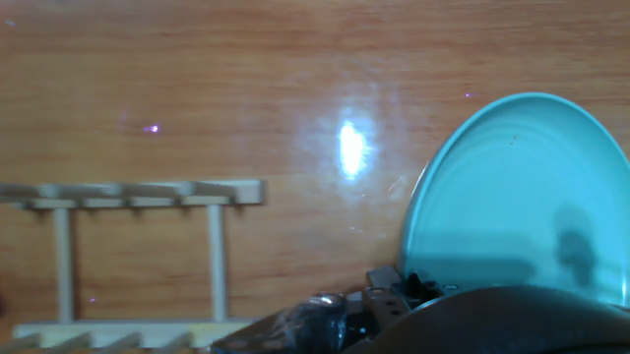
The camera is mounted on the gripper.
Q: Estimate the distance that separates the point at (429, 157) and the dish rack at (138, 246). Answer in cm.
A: About 25.4 centimeters apart.
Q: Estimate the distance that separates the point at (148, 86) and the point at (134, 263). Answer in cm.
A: About 15.1 centimeters apart.
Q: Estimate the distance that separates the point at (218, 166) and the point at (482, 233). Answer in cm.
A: About 22.5 centimeters apart.
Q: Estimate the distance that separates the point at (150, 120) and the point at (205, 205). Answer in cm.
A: About 8.7 centimeters apart.
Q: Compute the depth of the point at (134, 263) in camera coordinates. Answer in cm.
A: Looks like 37.8 centimeters.
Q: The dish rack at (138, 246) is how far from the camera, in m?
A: It's 0.378 meters away.
